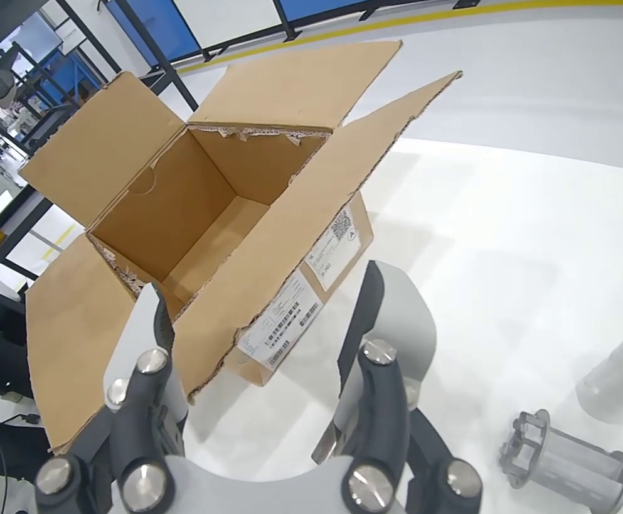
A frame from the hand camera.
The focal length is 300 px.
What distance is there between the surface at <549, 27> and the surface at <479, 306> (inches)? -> 75.6 inches
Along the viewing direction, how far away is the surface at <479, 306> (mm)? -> 311 millimetres
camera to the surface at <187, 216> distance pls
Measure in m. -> 0.512 metres
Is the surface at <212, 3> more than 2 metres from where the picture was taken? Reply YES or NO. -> YES
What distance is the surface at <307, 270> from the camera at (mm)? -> 332 millimetres
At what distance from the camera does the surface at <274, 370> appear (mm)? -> 352 millimetres
